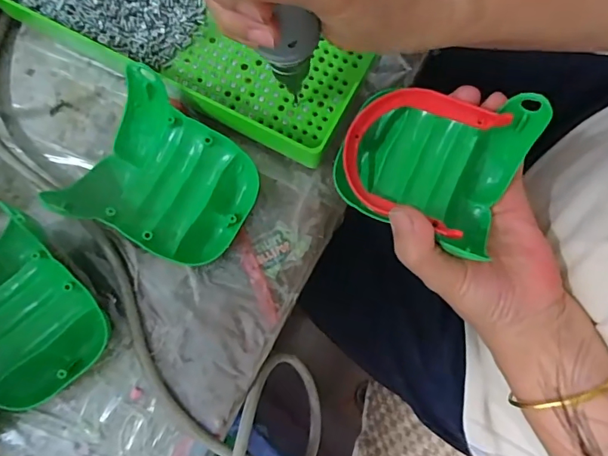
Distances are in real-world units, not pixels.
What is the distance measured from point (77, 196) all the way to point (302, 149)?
0.133 m

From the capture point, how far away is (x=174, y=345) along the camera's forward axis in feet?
0.932

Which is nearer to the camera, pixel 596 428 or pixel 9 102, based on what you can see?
pixel 596 428

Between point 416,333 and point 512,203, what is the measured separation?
152 millimetres

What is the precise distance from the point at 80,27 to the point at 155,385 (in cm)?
22.6

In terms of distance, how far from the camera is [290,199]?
304 mm

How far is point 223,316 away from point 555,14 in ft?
0.789

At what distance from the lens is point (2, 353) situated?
0.854ft

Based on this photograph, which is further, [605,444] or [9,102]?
[9,102]

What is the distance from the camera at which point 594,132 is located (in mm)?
347

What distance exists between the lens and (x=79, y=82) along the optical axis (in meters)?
0.315

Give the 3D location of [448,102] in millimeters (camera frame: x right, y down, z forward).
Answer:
(80, -69, 259)

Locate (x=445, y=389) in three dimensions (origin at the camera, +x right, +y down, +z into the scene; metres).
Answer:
(0.116, 0.133, 0.384)

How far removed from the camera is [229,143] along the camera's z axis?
0.282 meters

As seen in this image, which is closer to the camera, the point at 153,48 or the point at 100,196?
the point at 100,196

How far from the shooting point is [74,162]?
11.98 inches

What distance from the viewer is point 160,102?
288 millimetres

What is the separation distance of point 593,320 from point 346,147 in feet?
0.592

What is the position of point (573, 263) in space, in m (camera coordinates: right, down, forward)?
(0.165, 0.022, 0.287)

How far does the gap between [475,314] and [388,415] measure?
272mm

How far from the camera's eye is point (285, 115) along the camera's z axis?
0.971 feet
